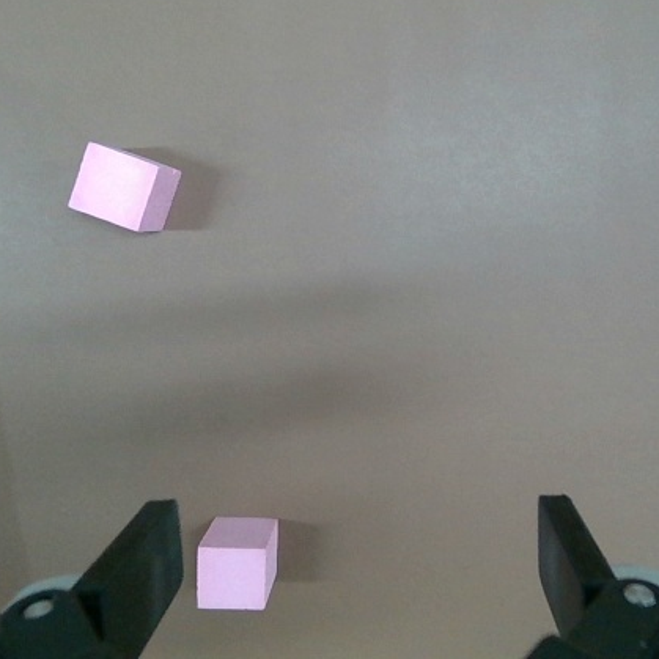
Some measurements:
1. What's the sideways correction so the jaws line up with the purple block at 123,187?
22.0 centimetres to the left
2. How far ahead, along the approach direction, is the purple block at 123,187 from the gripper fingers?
36.2 centimetres
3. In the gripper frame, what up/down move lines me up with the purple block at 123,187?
10.0 centimetres up
